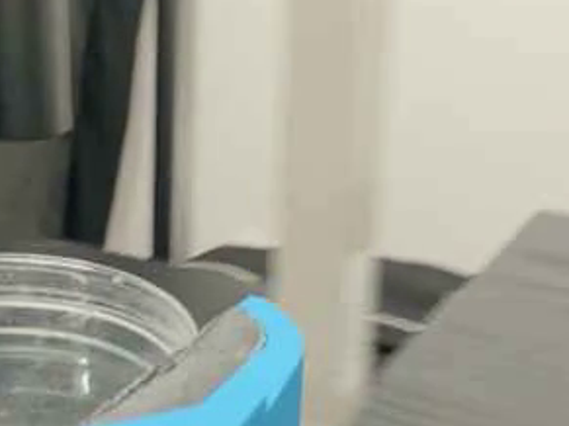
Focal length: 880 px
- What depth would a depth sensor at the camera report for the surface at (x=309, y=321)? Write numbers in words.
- Twenty-eight centimetres
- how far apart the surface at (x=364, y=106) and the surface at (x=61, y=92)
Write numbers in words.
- Thirteen centimetres
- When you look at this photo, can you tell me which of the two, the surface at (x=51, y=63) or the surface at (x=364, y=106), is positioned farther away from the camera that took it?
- The surface at (x=51, y=63)
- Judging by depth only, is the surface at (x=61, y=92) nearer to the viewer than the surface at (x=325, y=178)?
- No
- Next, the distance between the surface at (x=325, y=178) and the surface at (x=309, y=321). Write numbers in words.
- Five centimetres
